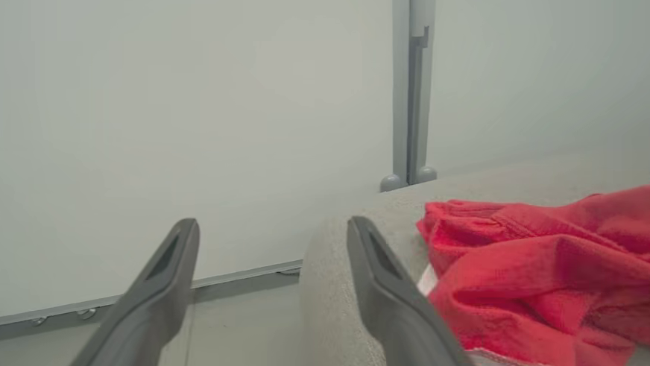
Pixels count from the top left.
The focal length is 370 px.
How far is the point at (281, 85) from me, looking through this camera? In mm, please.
Looks like 624 millimeters.

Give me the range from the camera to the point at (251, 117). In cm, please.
It's roughly 63.3 centimeters from the lens.

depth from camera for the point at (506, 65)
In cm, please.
Depth: 72.6 centimeters.

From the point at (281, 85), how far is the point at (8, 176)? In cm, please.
I get 49.9 centimeters.

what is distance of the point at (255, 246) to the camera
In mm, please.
The point at (255, 246) sits about 758 millimeters away.

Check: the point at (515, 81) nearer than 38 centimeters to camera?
no

